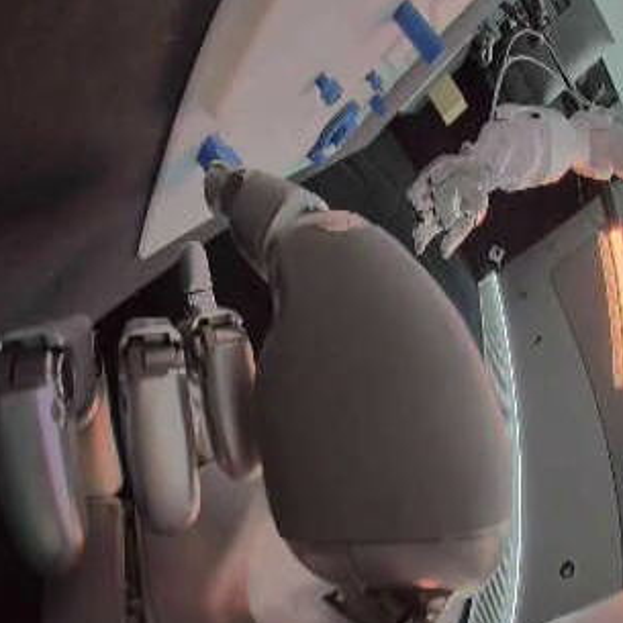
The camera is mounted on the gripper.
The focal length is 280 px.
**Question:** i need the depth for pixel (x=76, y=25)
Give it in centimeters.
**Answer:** 4.0 cm

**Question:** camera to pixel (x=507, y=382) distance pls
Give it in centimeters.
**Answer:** 178.0 cm

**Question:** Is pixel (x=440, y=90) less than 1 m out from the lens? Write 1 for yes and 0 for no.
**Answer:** 0

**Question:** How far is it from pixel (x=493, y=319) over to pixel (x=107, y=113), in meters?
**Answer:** 2.894 m

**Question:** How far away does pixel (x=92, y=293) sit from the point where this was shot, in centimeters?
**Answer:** 16.0 cm

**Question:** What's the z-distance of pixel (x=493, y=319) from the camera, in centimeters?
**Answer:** 233.7 cm

